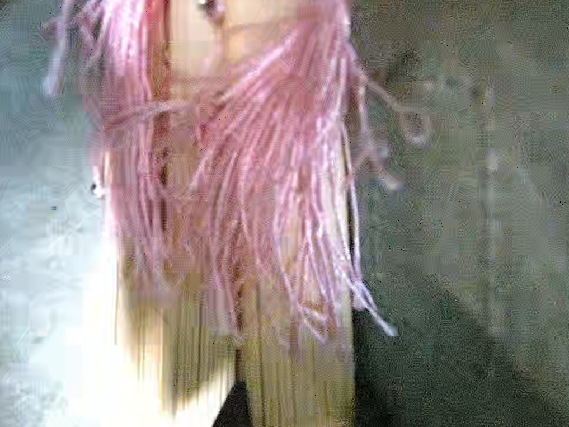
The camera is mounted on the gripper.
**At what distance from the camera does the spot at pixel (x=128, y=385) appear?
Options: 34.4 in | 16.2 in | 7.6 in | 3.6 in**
3.6 in

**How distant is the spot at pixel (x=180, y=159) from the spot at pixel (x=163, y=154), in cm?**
0.4 cm

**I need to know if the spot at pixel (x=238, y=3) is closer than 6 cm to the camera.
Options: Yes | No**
No

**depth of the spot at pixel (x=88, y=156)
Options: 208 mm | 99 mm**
99 mm

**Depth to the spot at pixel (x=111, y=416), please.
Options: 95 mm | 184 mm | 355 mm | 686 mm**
95 mm

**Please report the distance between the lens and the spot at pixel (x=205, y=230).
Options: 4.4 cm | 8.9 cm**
8.9 cm

